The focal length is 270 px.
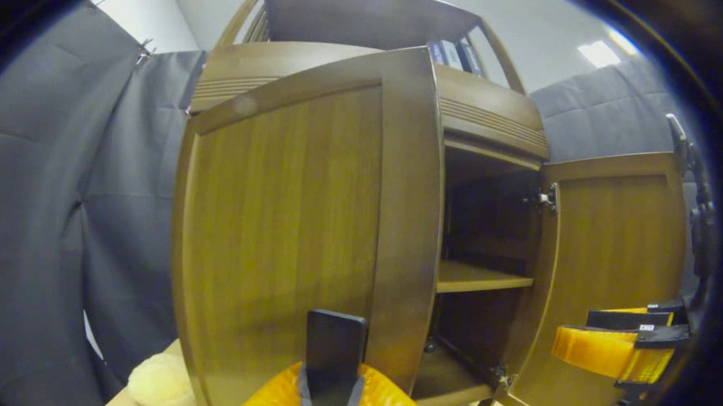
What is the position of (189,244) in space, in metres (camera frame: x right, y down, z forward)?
(-0.199, 0.050, 0.252)

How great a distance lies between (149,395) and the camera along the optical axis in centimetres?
22.7

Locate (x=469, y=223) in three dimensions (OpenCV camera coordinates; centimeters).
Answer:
(27.0, 5.0, 61.0)

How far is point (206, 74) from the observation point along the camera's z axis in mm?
277

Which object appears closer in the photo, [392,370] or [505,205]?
[392,370]

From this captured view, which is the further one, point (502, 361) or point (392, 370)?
point (502, 361)

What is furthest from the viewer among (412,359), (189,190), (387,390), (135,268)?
(135,268)

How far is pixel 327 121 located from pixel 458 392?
0.595m

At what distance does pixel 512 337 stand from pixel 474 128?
42.9 centimetres

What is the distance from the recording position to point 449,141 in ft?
1.165

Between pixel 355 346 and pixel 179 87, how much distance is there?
1.194m

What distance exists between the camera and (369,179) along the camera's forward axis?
0.583 feet

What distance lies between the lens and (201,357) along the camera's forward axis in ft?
0.771

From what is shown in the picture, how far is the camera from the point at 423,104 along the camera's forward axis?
15.9 centimetres

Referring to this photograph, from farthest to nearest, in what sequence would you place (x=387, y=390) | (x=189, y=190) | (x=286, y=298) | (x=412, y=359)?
(x=189, y=190), (x=286, y=298), (x=412, y=359), (x=387, y=390)

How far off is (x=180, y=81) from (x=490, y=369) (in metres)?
1.490

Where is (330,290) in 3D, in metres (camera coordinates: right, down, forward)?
(-0.022, 0.073, 0.180)

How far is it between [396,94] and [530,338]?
47.7 cm

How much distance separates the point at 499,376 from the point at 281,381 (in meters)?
0.514

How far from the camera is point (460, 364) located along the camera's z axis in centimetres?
50.3

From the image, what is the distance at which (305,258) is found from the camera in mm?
191

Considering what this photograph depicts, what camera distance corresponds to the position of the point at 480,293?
20.70 inches

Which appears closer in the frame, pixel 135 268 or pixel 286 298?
pixel 286 298
